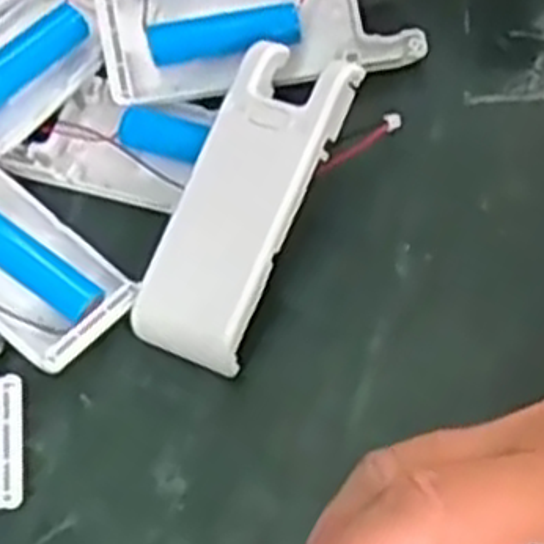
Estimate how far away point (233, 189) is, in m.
0.322
